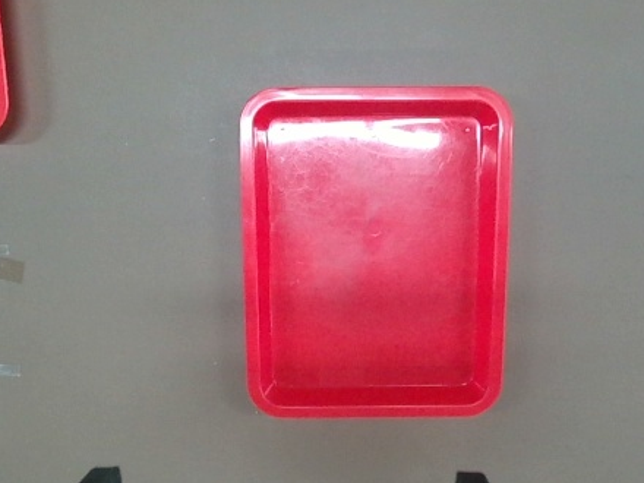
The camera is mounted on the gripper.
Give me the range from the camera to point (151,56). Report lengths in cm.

roughly 57.9 cm

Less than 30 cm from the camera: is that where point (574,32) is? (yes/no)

no

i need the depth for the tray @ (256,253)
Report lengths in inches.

roughly 22.4 in

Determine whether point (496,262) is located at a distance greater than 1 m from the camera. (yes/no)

no

